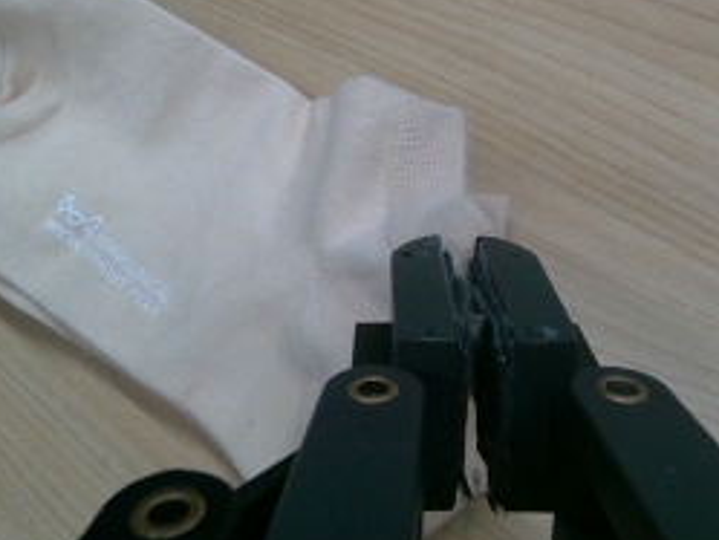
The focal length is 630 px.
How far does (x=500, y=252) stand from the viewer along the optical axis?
97 millimetres

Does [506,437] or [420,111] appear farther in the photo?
[420,111]

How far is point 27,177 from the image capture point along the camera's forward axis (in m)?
0.17

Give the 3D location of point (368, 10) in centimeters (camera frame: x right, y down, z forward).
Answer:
(0.3, -9.0, 21.6)

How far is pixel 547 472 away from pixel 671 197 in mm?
111

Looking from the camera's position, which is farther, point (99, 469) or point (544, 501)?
point (99, 469)

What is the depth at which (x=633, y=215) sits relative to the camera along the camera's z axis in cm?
15.8

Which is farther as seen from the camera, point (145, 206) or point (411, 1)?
point (411, 1)

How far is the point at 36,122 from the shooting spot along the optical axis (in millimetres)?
176

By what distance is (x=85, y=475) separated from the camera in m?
0.15

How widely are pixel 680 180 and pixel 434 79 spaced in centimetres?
7.9

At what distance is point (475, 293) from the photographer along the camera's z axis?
9.3 centimetres

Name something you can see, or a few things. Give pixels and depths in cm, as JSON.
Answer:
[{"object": "sock", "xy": [157, 183], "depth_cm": 16.6}]

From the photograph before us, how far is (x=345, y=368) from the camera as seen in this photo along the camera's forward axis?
112mm

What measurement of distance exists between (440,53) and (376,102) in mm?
69

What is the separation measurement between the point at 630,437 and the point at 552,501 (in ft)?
0.06

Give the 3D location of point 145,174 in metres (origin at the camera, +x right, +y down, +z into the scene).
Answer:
(-0.055, -0.025, 0.168)

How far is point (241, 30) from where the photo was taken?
0.732 feet
